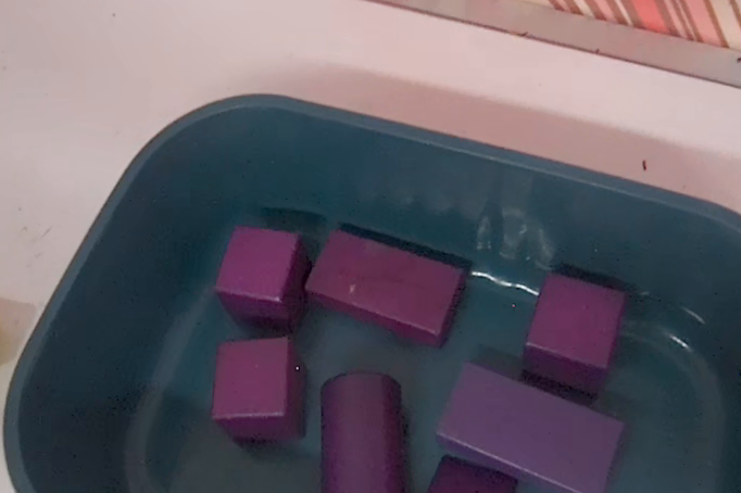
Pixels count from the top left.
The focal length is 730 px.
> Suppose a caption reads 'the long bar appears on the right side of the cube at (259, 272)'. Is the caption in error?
No
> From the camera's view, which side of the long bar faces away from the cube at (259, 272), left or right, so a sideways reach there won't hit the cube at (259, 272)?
Right
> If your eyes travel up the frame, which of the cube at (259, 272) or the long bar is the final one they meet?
The cube
